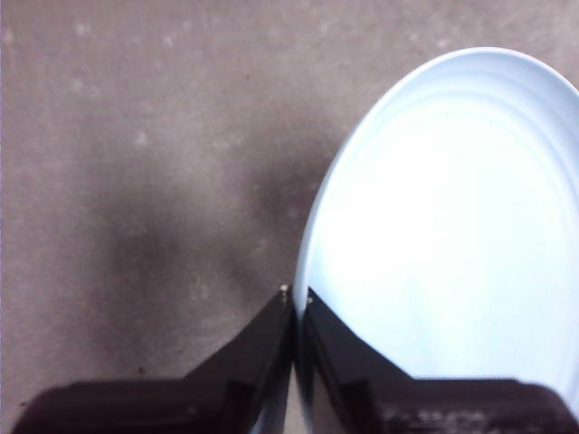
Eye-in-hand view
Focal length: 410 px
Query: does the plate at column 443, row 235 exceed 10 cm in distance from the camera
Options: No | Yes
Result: Yes
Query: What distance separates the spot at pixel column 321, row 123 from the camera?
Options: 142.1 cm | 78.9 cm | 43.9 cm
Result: 43.9 cm
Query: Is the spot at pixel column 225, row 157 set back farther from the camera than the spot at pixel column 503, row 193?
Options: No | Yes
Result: Yes
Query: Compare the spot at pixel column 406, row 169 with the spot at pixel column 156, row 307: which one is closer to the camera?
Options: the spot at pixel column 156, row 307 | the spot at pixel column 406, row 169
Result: the spot at pixel column 406, row 169
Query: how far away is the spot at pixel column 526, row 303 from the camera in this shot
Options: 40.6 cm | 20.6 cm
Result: 20.6 cm
